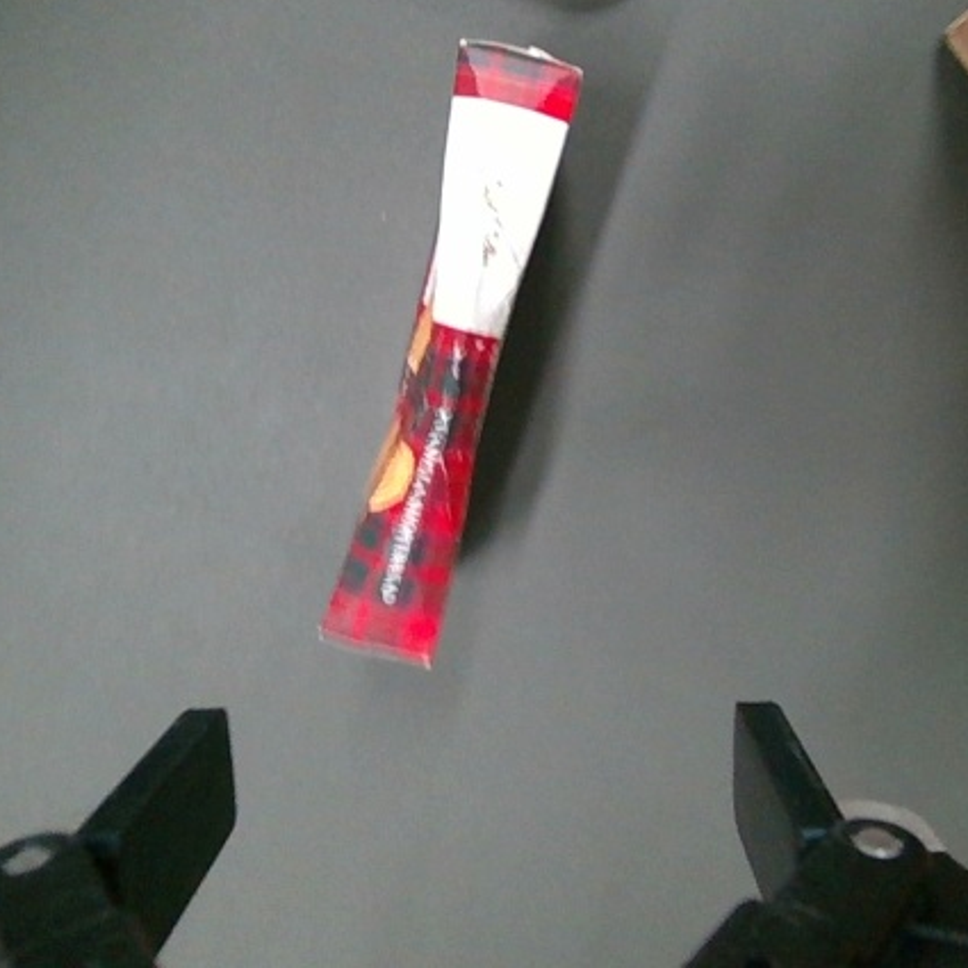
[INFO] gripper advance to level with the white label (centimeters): 13.6
